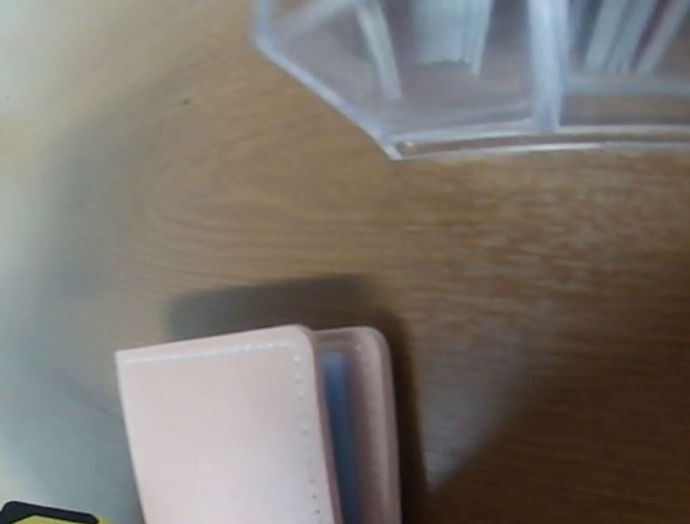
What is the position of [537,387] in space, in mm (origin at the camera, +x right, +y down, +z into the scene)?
(30, 19, 79)

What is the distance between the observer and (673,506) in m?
0.06

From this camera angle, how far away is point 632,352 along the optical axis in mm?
69

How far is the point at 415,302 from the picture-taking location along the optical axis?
3.71 inches

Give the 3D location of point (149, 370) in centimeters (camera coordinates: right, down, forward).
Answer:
(-4.3, 2.3, 11.2)

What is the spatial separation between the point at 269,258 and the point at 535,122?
6.5 centimetres

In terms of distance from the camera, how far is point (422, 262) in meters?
0.09

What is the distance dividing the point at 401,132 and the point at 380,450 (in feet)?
0.18

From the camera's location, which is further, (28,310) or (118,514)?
(28,310)

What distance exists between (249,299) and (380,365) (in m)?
0.04

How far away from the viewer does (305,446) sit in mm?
86

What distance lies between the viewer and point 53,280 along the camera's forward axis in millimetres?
218

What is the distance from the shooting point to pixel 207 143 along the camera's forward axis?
0.14 m

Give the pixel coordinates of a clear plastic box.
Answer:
[465,95]

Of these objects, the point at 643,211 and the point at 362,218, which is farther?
the point at 362,218

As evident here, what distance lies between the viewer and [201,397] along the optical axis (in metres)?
0.10

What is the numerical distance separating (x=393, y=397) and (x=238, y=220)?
58 mm

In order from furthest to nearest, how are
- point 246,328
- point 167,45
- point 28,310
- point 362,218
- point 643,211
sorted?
point 28,310 → point 167,45 → point 246,328 → point 362,218 → point 643,211
